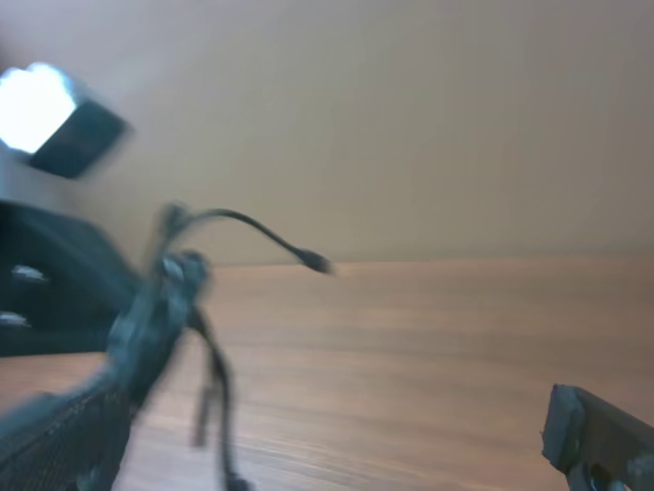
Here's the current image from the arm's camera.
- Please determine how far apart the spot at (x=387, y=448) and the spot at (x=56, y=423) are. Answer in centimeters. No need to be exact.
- Just about 36 cm.
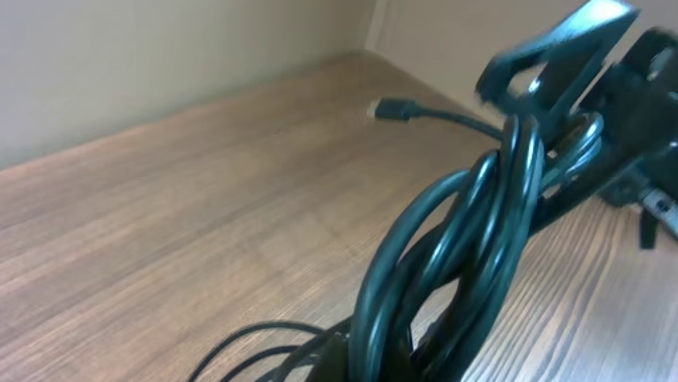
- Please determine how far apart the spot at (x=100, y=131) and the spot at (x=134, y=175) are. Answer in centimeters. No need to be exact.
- Just about 11 cm.
